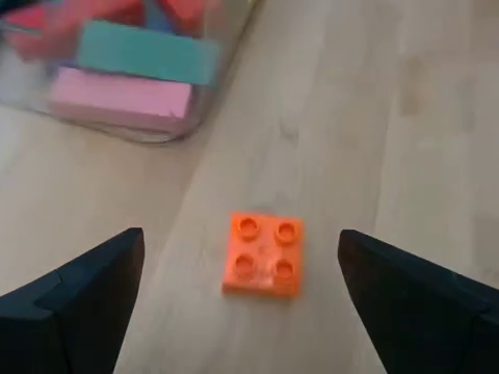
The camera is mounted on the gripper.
Operator: A person stands in front of the camera, facing it. Which of their hands, left or right, is nearer to the red block at pixel 55,19?
Robot: right
Operator: If the red block at pixel 55,19 were mistakenly moved to exactly where the small orange plastic brick at pixel 263,265 is, would it shift to the left or right?
Robot: right
